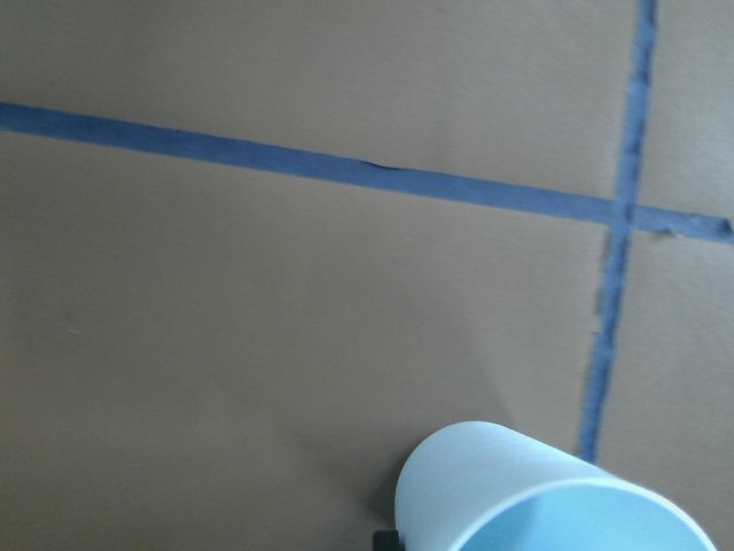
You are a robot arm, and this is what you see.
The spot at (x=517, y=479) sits 14 cm from the camera.
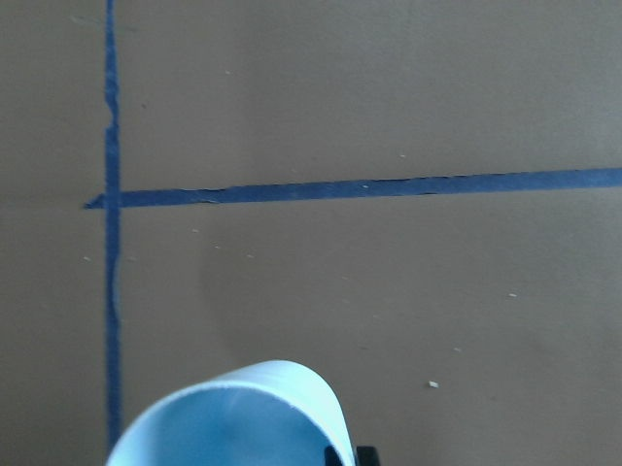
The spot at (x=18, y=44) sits 29 cm from the camera.
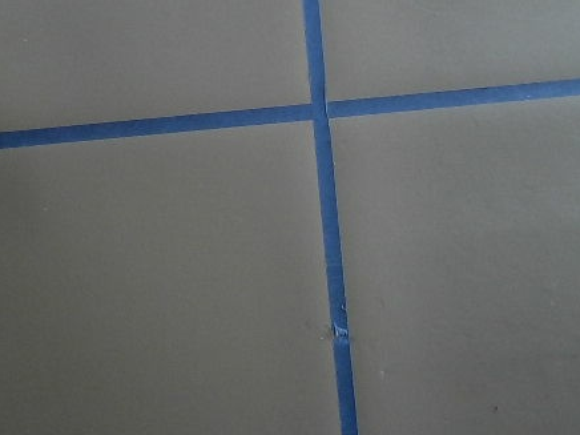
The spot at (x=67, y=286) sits 37 cm from the camera.
